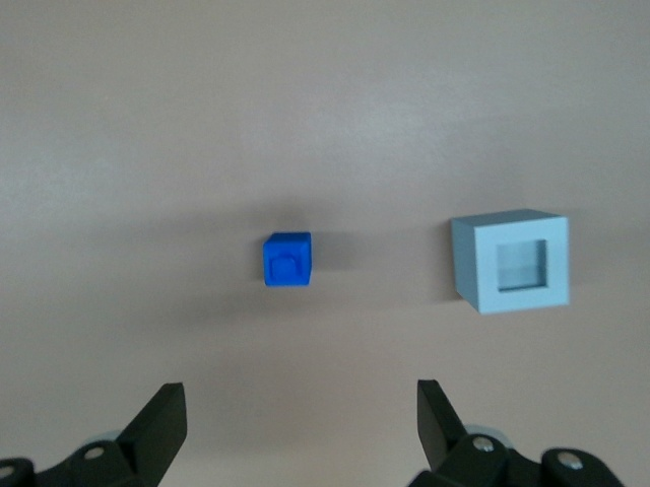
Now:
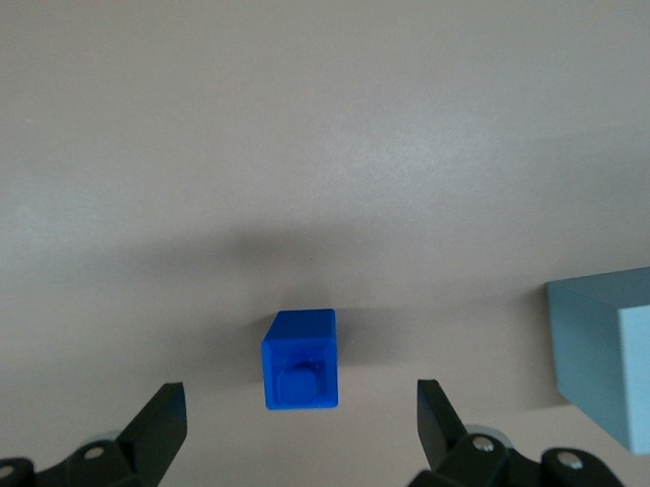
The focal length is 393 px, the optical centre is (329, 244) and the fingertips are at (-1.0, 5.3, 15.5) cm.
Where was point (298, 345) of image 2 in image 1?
[285, 247]
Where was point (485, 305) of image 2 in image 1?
[411, 232]
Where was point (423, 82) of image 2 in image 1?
[373, 80]
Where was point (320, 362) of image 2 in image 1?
[298, 255]
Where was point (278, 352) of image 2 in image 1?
[273, 250]
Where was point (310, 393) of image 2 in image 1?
[292, 274]
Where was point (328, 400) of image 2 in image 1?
[303, 279]
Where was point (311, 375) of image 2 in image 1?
[292, 262]
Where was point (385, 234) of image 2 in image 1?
[345, 183]
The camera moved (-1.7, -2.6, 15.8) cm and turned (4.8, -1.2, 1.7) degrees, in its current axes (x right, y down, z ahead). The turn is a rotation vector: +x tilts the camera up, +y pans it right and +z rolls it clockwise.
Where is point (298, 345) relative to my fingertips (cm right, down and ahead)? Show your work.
Match in image 1: (285, 247)
Lens distortion: small
Corrected for the turn = (285, 247) rotated by (-4.8, 1.2, -1.7) degrees = (294, 281)
Disparity in y = 281 - 345 = -64 px
Pixels from centre = 281 - 244 = 37 px
Depth = (focal length * move down - pixels from centre * move ahead) / disparity = (393 * (-2.6) - 37 * 15.8) / (-64) = (-1021.8 - 584.6) / (-64) = -1606.4 / (-64) = 25.1 cm
Right of the camera = (x - centre x) * depth / focal length = (298 - 329) * 25.1 / 393 = -2.0 cm
Down from the camera = (y - centre y) * depth / focal length = (345 - 244) * 25.1 / 393 = 6.5 cm
From the fingertips = (right, down, depth) - fingertips = (-2.0, 6.5, 25.1) - (-1.0, 5.3, 15.5) = (-1.0, 1.2, 9.6) cm
Is that point where the fingertips would close? no
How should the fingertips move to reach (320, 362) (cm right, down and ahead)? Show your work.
Match in image 1: (298, 255)
Lens distortion: small
Corrected for the turn = (298, 255) rotated by (-4.8, 1.2, -1.7) degrees = (307, 289)
Disparity in y = 289 - 362 = -73 px
Pixels from centre = 289 - 244 = 45 px
Depth = (focal length * move down - pixels from centre * move ahead) / disparity = (393 * (-2.6) - 45 * 15.8) / (-73) = (-1021.8 - 711) / (-73) = -1732.8 / (-73) = 23.7 cm
Right of the camera = (x - centre x) * depth / focal length = (320 - 329) * 23.7 / 393 = -0.5 cm
Down from the camera = (y - centre y) * depth / focal length = (362 - 244) * 23.7 / 393 = 7.1 cm
From the fingertips = (right, down, depth) - fingertips = (-0.5, 7.1, 23.7) - (-1.0, 5.3, 15.5) = (0.5, 1.8, 8.2) cm
Is that point where the fingertips would close? no
